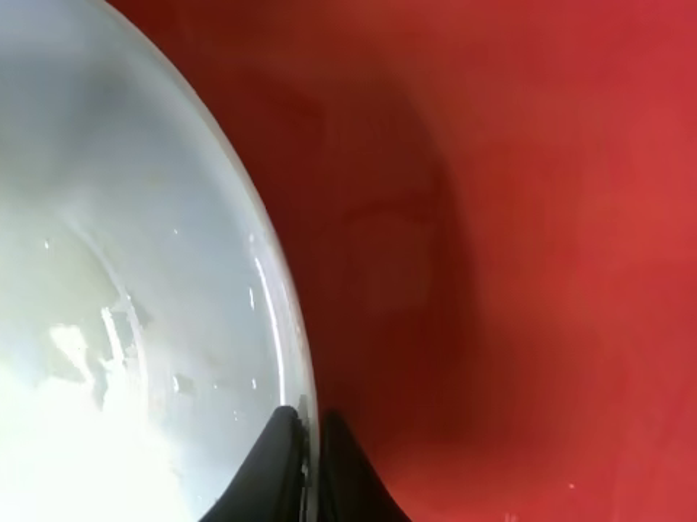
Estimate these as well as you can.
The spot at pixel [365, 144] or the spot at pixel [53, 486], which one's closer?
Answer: The spot at pixel [365, 144].
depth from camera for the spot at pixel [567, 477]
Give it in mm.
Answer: 92 mm or so.
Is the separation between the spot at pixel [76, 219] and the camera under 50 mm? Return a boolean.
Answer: False
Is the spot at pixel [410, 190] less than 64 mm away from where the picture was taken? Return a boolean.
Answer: False
